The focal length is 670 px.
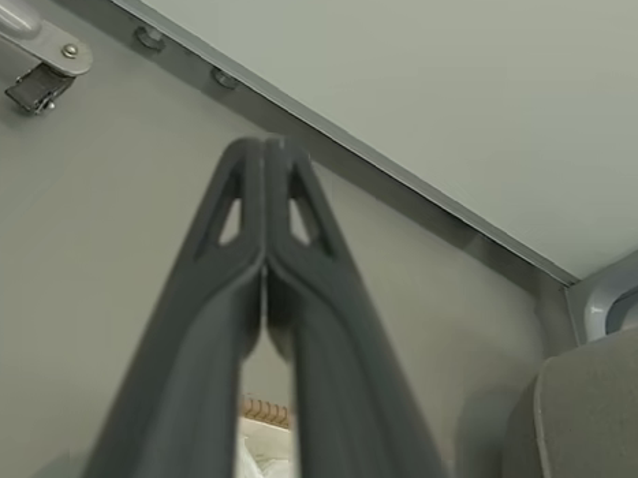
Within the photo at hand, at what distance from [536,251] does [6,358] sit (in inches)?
26.79

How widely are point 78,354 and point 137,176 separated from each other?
0.197m

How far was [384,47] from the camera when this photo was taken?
0.696 meters

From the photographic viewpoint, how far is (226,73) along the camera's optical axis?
80.1cm

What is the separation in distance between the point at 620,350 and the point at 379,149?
32.6 cm

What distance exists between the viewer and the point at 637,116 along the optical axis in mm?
745

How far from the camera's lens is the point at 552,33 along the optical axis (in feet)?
2.201

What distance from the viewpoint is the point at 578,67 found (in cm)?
70.1

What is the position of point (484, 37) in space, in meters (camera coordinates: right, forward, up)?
(0.170, 0.678, 0.207)

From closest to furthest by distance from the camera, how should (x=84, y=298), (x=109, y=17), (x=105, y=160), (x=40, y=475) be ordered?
1. (x=40, y=475)
2. (x=84, y=298)
3. (x=105, y=160)
4. (x=109, y=17)

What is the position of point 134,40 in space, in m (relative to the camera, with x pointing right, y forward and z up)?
(-0.220, 0.755, 0.237)

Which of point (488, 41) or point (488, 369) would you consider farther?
point (488, 369)

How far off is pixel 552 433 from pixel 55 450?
0.441 meters

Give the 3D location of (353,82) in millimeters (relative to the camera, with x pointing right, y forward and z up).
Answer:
(39, 734, 175)

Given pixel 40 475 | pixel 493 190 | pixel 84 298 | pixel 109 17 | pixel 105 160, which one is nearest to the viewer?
pixel 40 475

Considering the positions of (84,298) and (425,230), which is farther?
(425,230)

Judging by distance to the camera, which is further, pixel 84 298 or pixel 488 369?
pixel 488 369

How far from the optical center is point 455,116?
762mm

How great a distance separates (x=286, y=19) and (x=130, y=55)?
0.653 feet

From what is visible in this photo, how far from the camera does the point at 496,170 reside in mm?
822

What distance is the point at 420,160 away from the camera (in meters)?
0.820

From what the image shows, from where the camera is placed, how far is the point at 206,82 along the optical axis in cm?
80.1

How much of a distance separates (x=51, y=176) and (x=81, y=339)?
157 mm
